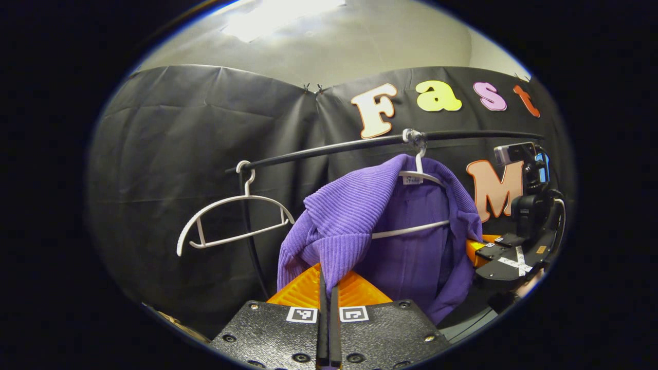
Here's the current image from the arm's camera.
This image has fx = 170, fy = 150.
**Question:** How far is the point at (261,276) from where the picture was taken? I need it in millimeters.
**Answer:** Relative to the camera, the point at (261,276) sits at a depth of 304 millimeters.

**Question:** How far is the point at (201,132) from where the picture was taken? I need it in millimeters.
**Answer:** Relative to the camera, the point at (201,132) sits at a depth of 413 millimeters.

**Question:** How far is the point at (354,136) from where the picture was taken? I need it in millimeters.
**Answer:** Relative to the camera, the point at (354,136) sits at a depth of 806 millimeters.

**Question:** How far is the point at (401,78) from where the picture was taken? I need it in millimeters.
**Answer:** Relative to the camera, the point at (401,78) sits at a depth of 662 millimeters.

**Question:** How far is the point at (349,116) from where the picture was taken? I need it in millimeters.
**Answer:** Relative to the camera, the point at (349,116) sits at a depth of 833 millimeters.

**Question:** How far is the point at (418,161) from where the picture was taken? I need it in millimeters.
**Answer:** Relative to the camera, the point at (418,161) sits at a depth of 226 millimeters.

